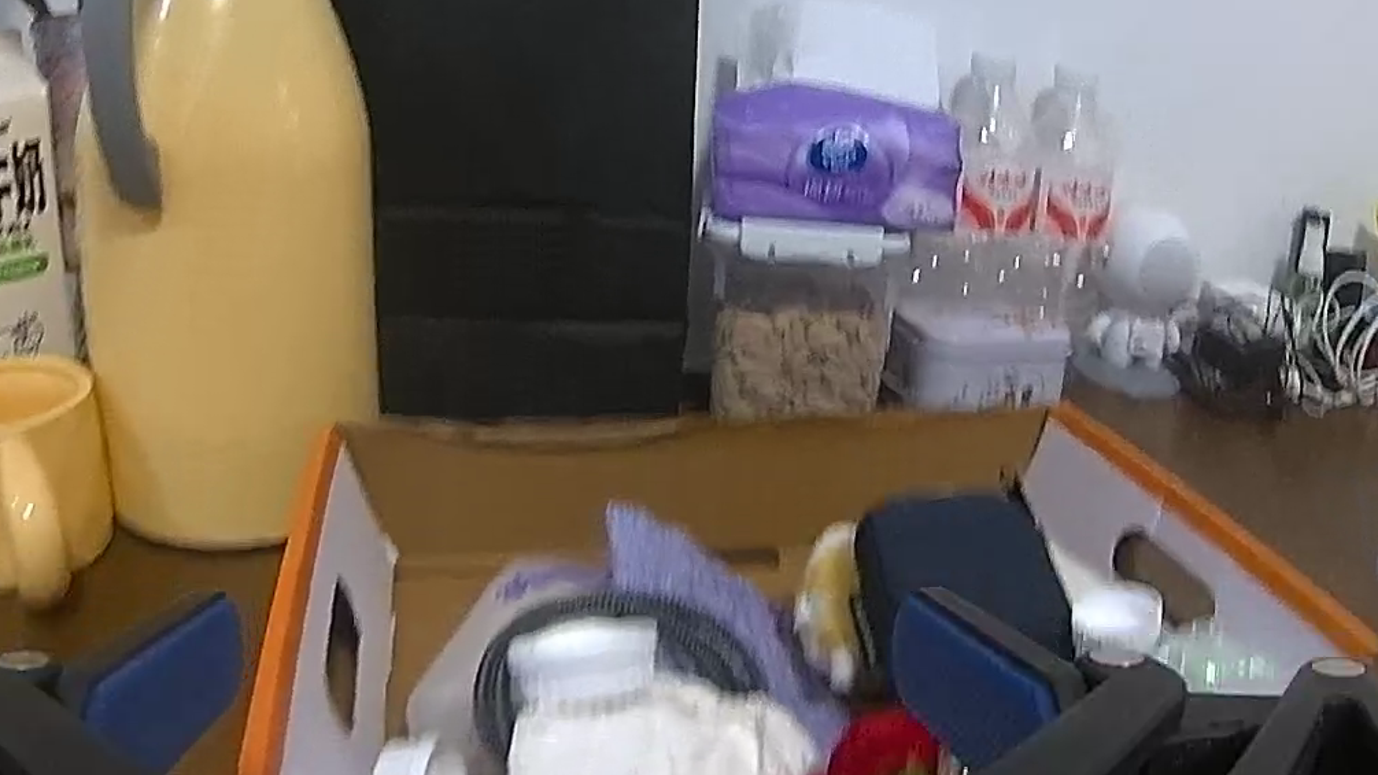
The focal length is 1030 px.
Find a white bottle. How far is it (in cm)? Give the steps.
Pixel: (584, 690)
Opposite edges: (509, 680), (658, 642)
Apparent size = sqrt((658 - 509)^2 + (680 - 642)^2) = 154 px
Physical size: about 4.2 cm
Distance = focal length * physical size / apparent size = 1030 * 4.2 / 154 = 28.1 cm
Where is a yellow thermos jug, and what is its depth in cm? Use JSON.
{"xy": [220, 253], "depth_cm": 40.4}
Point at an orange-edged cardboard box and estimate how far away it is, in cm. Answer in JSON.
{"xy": [1101, 450], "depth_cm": 40.2}
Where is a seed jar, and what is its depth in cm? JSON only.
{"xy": [795, 318], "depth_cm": 56.3}
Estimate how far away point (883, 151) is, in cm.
52.3
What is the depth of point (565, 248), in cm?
56.2
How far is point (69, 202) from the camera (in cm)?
51.1
